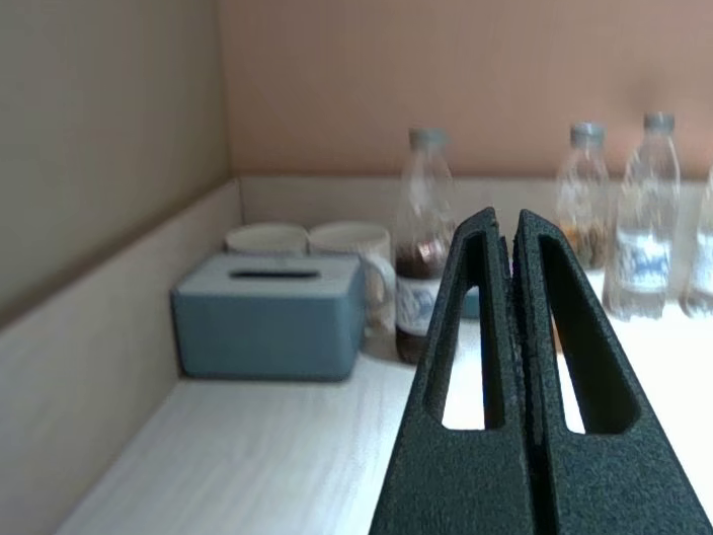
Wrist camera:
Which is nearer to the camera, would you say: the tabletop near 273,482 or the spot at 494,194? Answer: the tabletop near 273,482
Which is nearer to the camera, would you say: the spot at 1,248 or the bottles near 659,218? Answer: the spot at 1,248
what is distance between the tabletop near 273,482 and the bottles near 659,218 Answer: 47.9 centimeters
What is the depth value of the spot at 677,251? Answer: 72.4 centimeters
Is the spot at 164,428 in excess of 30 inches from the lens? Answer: no
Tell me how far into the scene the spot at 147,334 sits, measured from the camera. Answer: 59.0 centimeters
